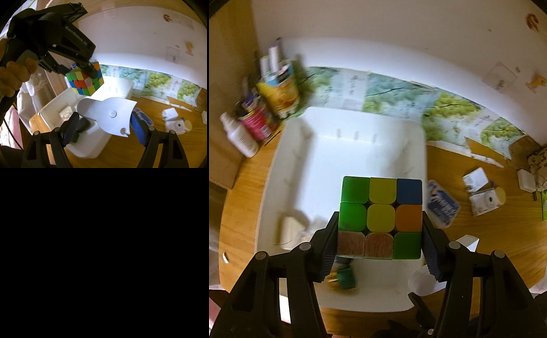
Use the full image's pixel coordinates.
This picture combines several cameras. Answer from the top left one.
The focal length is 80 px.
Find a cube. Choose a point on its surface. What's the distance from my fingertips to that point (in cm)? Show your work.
Where the fingertips would meet: at (105, 113), depth ≈ 12.9 cm
Cube: at (85, 82), depth ≈ 13.8 cm
Ahead = object depth − fingertip depth = 13.8 − 12.9 = 0.9 cm
Right of the fingertips ≈ -3.5 cm
Down from the fingertips ≈ -5.1 cm
Straight-line distance = √(ahead² + right² + down²) = √(0.9² + (-3.5)² + (-5.1)²) = 6.3 cm
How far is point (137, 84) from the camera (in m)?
0.426
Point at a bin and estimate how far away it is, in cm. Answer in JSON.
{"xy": [90, 146], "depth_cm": 19.7}
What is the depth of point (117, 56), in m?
0.400
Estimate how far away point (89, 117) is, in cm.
10.2
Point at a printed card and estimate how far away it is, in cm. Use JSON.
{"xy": [66, 112], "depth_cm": 28.6}
